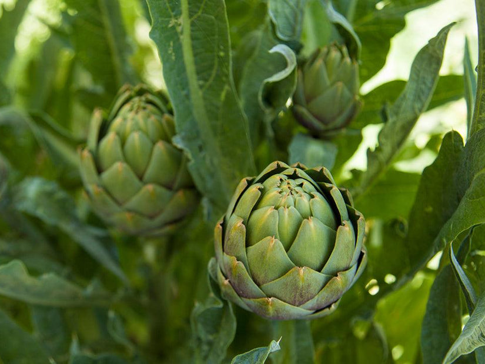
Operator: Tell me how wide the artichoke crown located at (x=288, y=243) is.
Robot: 0.087 m
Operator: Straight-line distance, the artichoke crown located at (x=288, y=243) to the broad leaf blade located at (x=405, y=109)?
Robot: 0.142 m
